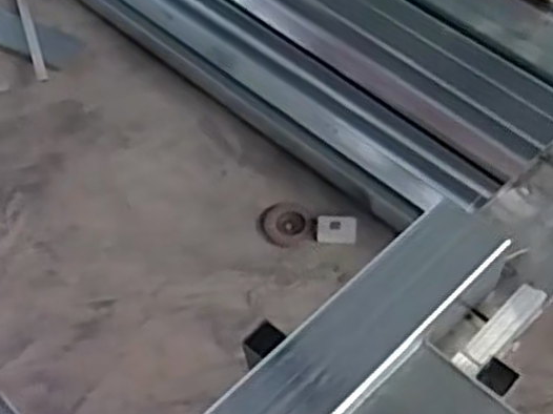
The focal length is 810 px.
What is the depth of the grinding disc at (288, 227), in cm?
154.5
